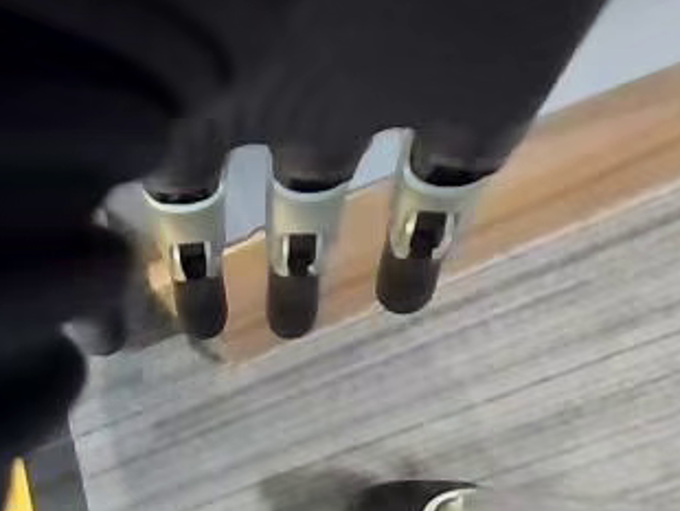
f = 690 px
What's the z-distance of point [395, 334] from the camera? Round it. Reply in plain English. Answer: Point [395, 334] is at a depth of 60 cm.
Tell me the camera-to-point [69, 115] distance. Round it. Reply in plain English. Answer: Point [69, 115] sits 6 cm from the camera.
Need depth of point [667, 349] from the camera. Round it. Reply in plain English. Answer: Point [667, 349] appears at a camera distance of 57 cm.
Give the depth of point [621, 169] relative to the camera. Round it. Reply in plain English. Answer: Point [621, 169] lies at roughly 57 cm from the camera.
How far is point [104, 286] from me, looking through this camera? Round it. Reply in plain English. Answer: The estimated depth of point [104, 286] from the camera is 8 cm.
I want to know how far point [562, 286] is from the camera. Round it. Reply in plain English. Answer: The range from the camera to point [562, 286] is 60 cm.
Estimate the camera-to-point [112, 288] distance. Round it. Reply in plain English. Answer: Point [112, 288] appears at a camera distance of 8 cm.
